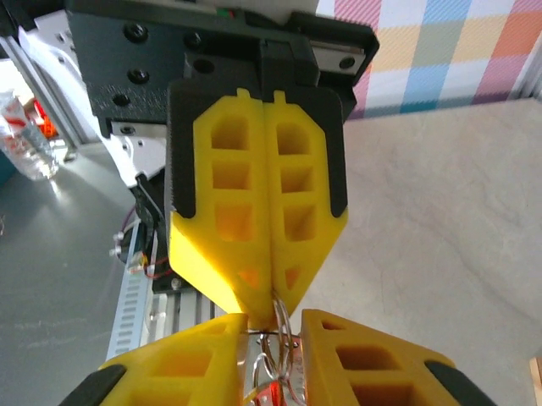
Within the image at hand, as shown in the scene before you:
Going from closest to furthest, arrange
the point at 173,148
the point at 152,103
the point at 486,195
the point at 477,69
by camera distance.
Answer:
the point at 173,148, the point at 152,103, the point at 486,195, the point at 477,69

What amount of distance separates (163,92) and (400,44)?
27.19 inches

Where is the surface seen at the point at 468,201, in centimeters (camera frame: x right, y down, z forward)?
(32.9, -0.4, 53.9)

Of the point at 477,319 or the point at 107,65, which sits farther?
the point at 477,319

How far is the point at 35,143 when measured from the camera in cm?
60.9

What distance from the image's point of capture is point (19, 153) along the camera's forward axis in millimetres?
599

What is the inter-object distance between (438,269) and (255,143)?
0.454 meters

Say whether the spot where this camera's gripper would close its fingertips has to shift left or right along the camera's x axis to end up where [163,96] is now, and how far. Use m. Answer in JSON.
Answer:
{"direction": "left", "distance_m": 0.037}

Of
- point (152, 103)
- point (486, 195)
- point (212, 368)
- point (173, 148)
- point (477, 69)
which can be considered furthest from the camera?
point (477, 69)

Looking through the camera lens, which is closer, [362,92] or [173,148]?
[173,148]

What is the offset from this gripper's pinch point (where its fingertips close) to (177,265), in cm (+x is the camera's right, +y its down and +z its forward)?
(-2.8, -1.7, 0.5)

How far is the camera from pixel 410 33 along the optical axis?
64.9 centimetres

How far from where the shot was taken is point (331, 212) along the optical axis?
0.095 m

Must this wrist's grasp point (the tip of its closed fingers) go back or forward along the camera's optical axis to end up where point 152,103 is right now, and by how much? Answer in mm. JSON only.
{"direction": "forward", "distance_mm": 24}

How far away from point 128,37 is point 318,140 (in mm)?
61

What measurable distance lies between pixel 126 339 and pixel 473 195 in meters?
0.569

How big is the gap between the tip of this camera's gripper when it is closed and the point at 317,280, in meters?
0.384

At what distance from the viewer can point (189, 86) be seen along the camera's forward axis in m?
0.089

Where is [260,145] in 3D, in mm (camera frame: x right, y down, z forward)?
(-2, -16, 92)

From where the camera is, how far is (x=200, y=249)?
0.271ft

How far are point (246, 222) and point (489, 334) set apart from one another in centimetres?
43.7

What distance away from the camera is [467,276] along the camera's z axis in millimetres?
450

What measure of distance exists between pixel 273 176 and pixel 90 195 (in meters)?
0.614

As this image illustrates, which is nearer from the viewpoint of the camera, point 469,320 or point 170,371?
point 170,371

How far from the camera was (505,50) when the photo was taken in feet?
2.296

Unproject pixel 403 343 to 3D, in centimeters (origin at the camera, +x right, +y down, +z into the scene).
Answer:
(2.9, 3.0, 7.0)

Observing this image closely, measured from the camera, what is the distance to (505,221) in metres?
0.507
